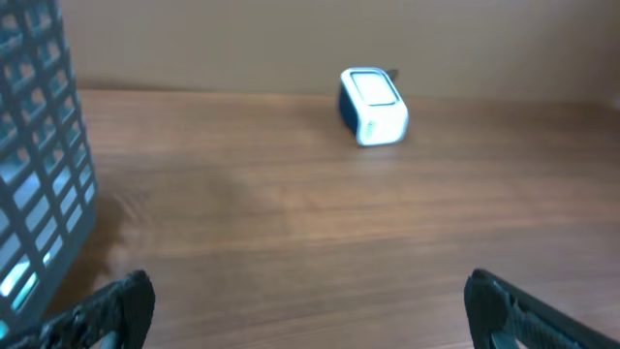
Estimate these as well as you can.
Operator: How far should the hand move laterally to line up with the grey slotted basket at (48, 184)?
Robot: Left 20.0 centimetres
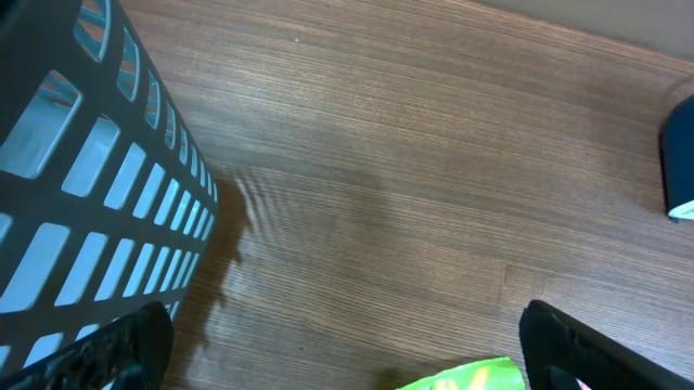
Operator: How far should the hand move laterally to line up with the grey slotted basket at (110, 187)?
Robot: Left 9.0 centimetres
